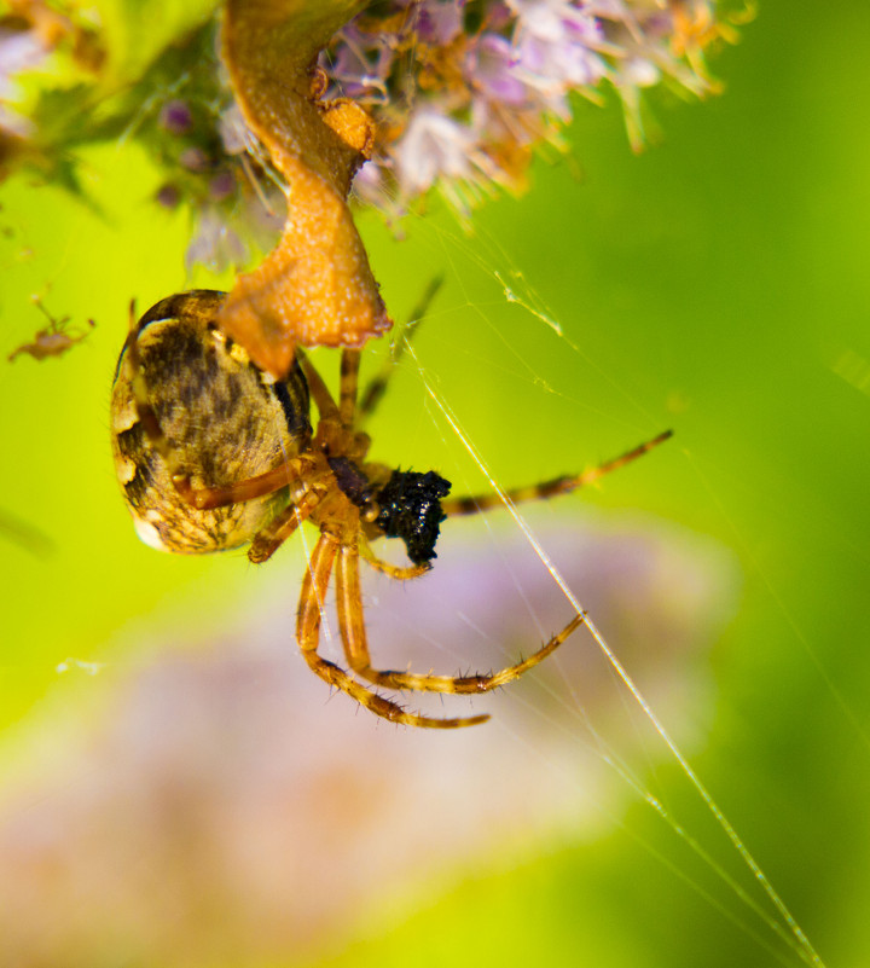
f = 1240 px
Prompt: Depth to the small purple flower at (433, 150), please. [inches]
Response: 1.6 in or so.

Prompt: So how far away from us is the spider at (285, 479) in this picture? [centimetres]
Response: The spider at (285, 479) sits about 4.0 cm away.

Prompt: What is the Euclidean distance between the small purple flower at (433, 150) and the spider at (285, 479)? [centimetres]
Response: They're about 1.2 cm apart.

